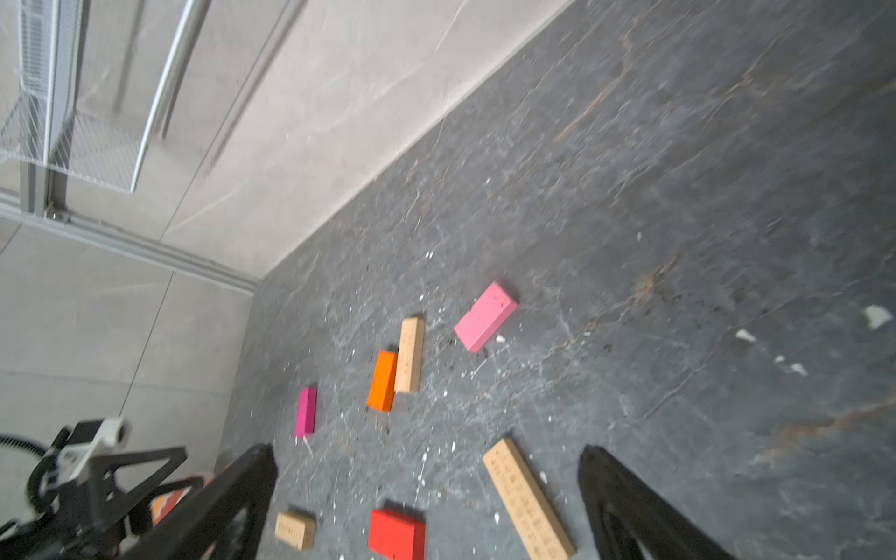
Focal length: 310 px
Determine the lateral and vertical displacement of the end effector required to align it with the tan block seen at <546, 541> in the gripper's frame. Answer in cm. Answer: 7.6 right and 15.1 down
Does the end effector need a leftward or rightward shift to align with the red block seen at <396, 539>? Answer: left
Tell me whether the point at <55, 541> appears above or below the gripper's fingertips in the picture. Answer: below
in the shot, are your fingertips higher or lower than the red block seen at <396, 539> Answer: higher
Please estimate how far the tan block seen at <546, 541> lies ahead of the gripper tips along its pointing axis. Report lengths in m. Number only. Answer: 0.052
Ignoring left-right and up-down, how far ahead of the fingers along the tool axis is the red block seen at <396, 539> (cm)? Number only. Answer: 9.4
